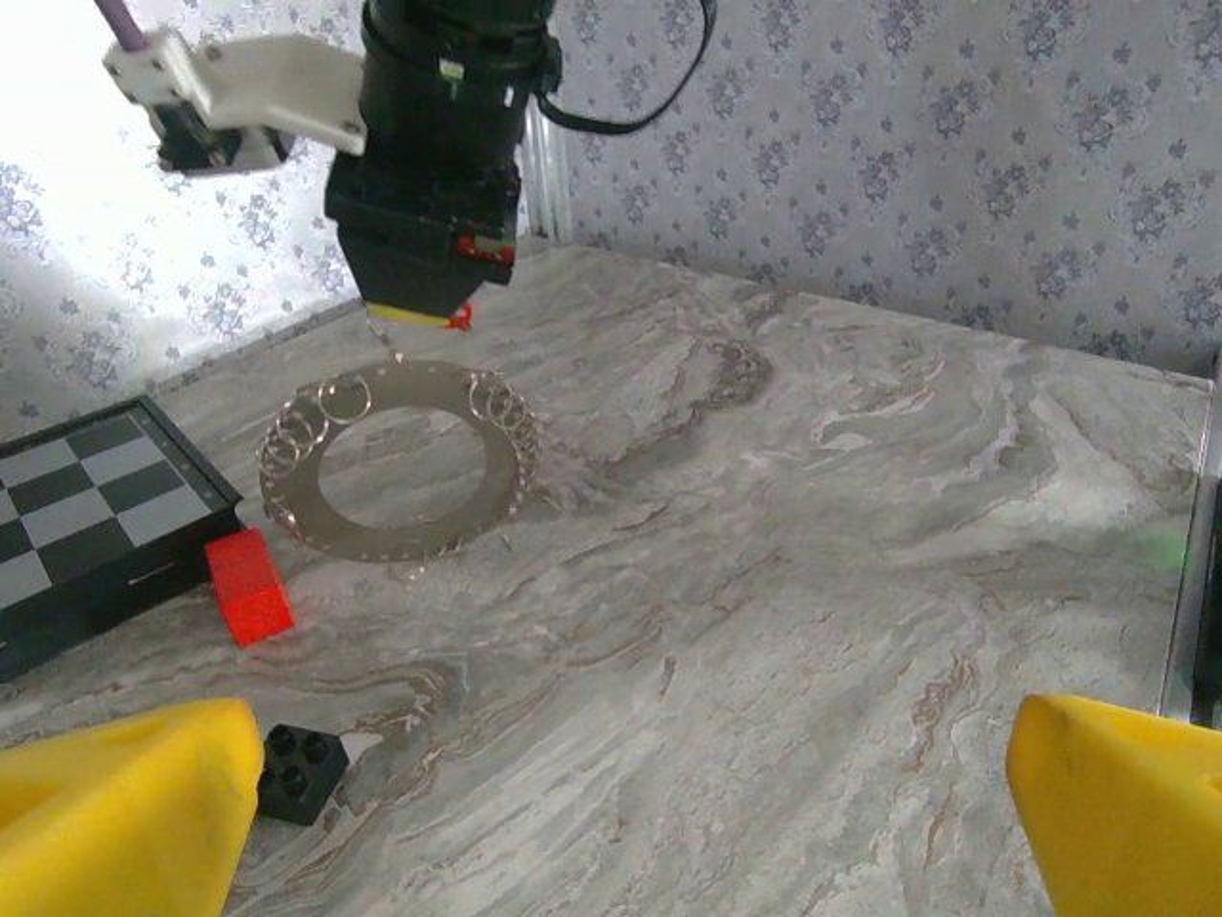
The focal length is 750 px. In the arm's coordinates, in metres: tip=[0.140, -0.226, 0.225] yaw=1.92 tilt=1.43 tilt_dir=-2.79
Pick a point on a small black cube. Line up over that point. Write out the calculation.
Small black cube: pixel (302, 759)
Where the gripper would land: below the picture
Error right in the picture ≈ -0.145 m
Error up in the picture ≈ 0.131 m
Picture right, in the arm's axes = (cos(yaw), sin(yaw)) = (cos(1.92), sin(1.92)) = (-0.342, 0.940)
Picture up, in the arm's axes = (-sin(yaw), cos(yaw)) = (-0.940, -0.342)
Move = error right * picture right + error up * picture up = -0.145 * (-0.342, 0.940) + 0.131 * (-0.940, -0.342) = (-0.074, -0.181) m
Target = tip + move = (0.140, -0.226) + (-0.074, -0.181) = (0.066, -0.407) m
Distance to move = sqrt((-0.074)^2 + (-0.181)^2) = 0.196 m
Already lined up (within 0.02 m)? 0.196 >= 0.02, so no
